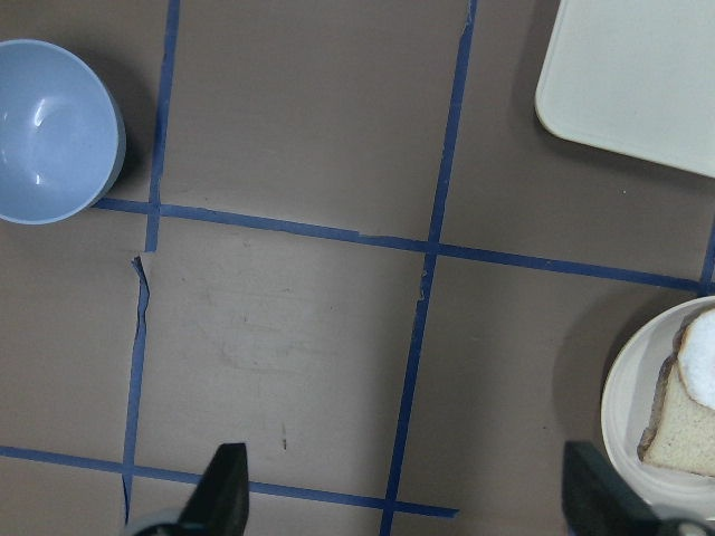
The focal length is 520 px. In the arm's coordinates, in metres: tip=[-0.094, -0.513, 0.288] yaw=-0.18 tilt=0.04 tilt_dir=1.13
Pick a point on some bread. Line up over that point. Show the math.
Bread: pixel (678, 436)
Spot straight below the gripper: (373, 312)
Offset right in the image ≈ 0.260 m
Offset up in the image ≈ -0.112 m
Image right, in the arm's axes = (cos(yaw), sin(yaw)) = (cos(-0.18), sin(-0.18)) = (0.984, -0.179)
Image up, in the arm's axes = (-sin(yaw), cos(yaw)) = (0.179, 0.984)
Move = offset right * image right + offset up * image up = 0.260 * (0.984, -0.179) + (-0.112) * (0.179, 0.984) = (0.236, -0.157) m
Target = tip + move = (-0.094, -0.513) + (0.236, -0.157) = (0.142, -0.670) m
Distance to move = sqrt(0.236^2 + (-0.157)^2) = 0.283 m
Already lined up (within 0.02 m)? 0.283 >= 0.02, so no
